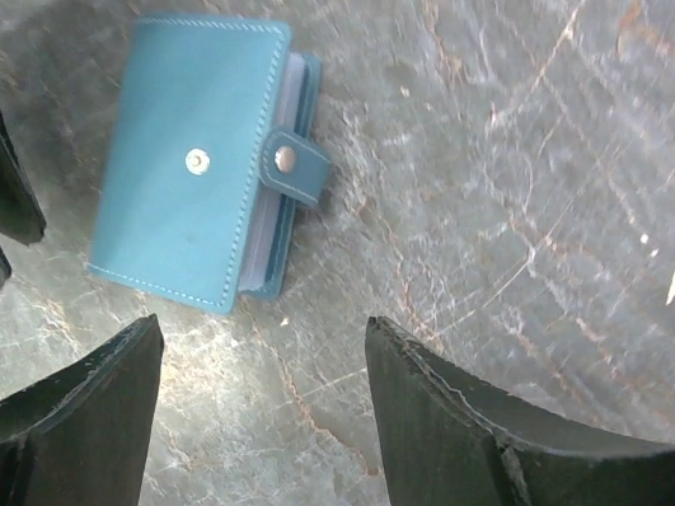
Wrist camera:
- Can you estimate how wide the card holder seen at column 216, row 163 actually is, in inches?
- about 3.3 inches
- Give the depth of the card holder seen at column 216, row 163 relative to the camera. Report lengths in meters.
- about 0.199 meters
